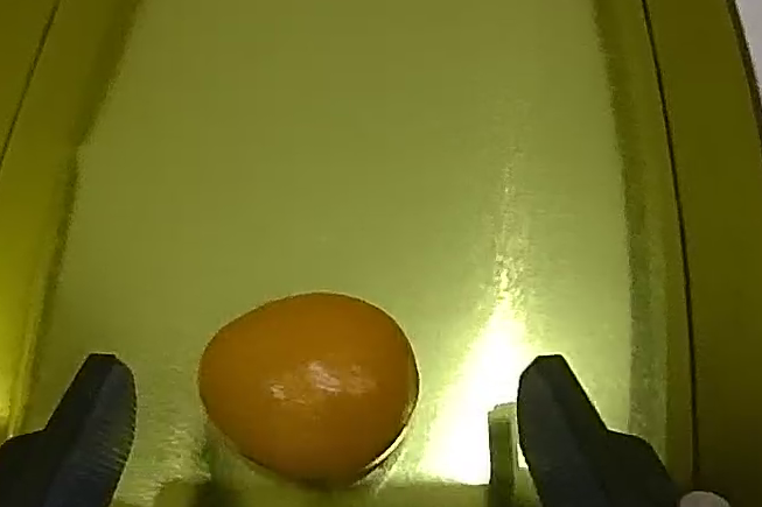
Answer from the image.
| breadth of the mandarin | 4 cm |
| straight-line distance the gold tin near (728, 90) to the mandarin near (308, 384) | 10 cm |
